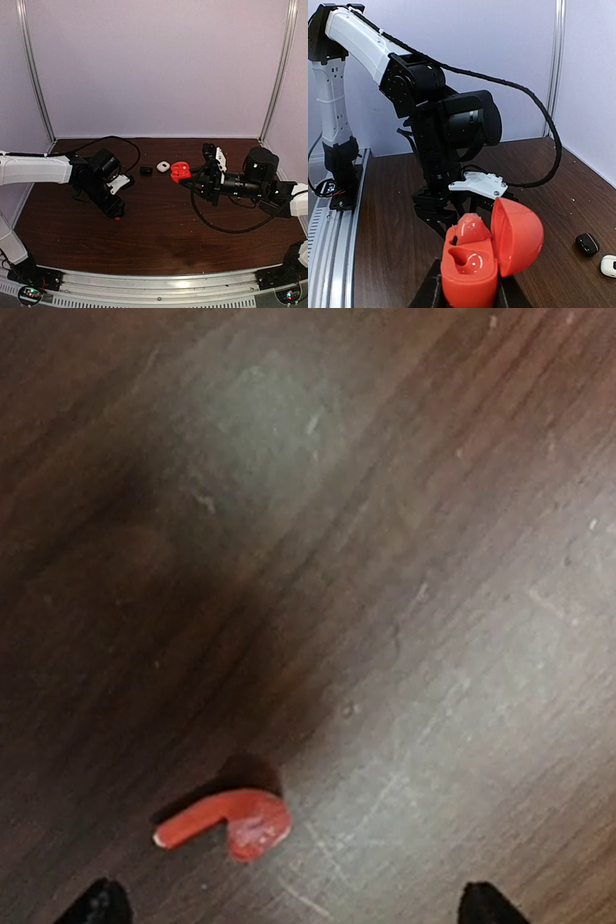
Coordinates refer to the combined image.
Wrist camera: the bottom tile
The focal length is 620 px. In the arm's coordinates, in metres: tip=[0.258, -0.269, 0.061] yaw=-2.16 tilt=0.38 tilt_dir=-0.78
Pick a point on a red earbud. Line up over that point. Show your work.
Red earbud: at (258, 823)
Spot straight below the gripper: (279, 818)
Gap right in the image ≈ -0.005 m
Gap up in the image ≈ 0.000 m
Image right, in the arm's axes = (cos(yaw), sin(yaw)) = (cos(-2.16), sin(-2.16)) = (-0.556, -0.831)
Image up, in the arm's axes = (-sin(yaw), cos(yaw)) = (0.831, -0.556)
Move = gap right × image right + gap up × image up = -0.005 × (-0.556, -0.831) + 0.000 × (0.831, -0.556) = (0.003, 0.004) m
Target = tip + move = (0.258, -0.269) + (0.003, 0.004) = (0.261, -0.265) m
Distance to move = √(0.003² + 0.004²) = 0.005 m
Lined up to begin with (within 0.02 m)? 0.005 < 0.02, so yes
